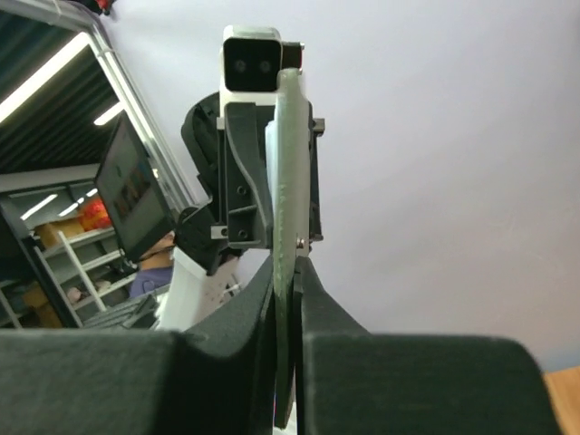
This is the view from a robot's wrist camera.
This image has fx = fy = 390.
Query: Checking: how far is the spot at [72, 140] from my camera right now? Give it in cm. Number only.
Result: 408.1
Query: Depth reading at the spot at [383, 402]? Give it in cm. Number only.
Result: 3.0
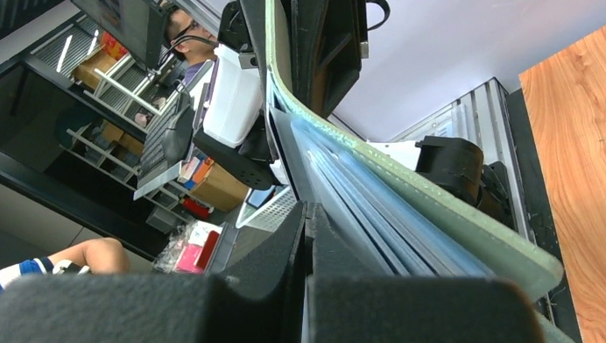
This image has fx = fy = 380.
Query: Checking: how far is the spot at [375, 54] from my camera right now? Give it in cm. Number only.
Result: 68.0
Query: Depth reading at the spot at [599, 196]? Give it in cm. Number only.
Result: 38.9
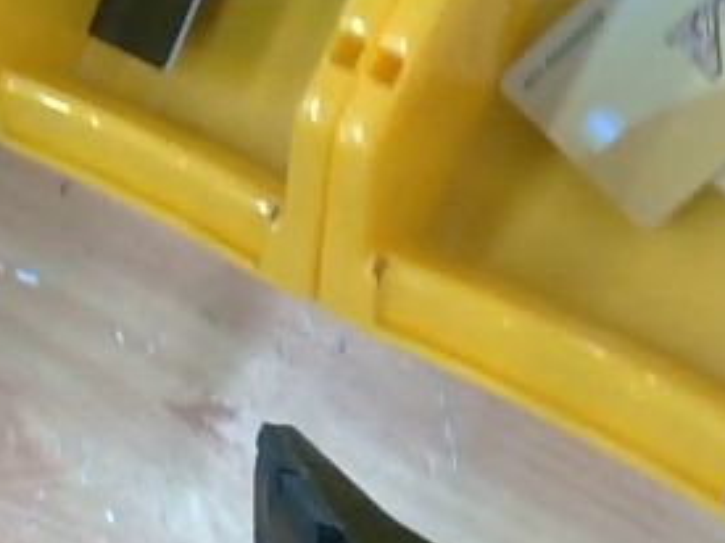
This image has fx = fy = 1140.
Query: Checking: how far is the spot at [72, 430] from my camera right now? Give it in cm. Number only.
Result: 34.0
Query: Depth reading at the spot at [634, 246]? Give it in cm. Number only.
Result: 30.2
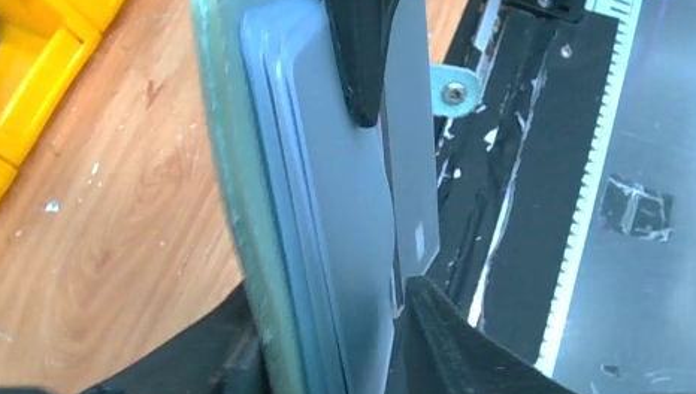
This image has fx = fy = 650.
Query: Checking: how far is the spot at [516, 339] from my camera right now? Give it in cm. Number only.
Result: 45.6
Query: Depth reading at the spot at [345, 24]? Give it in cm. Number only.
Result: 12.8
